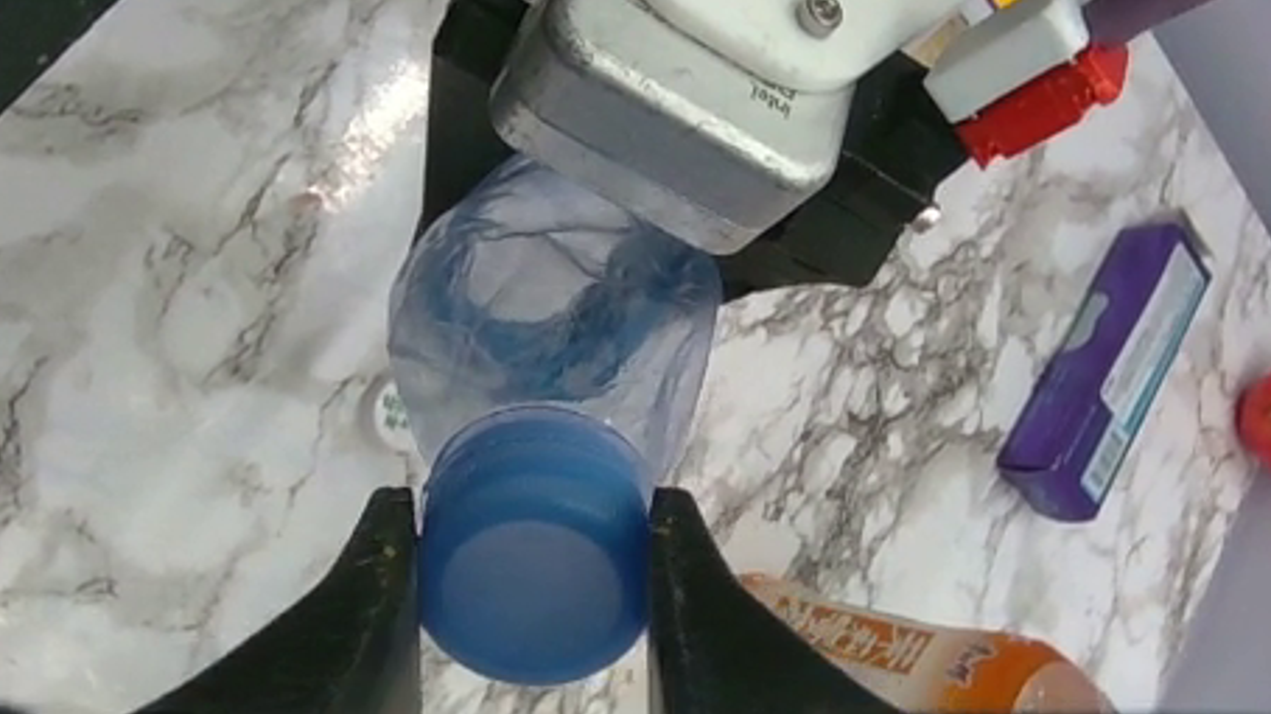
Is it the bottle at pixel (550, 331) or the purple box that's farther from the camera? Answer in a sentence.
The purple box is deeper.
I'm wondering whether the purple box is less wide than 3 cm.
no
In this picture, how far from the camera is the blue cap? Tell me briefly.
Roughly 13.6 cm from the viewpoint.
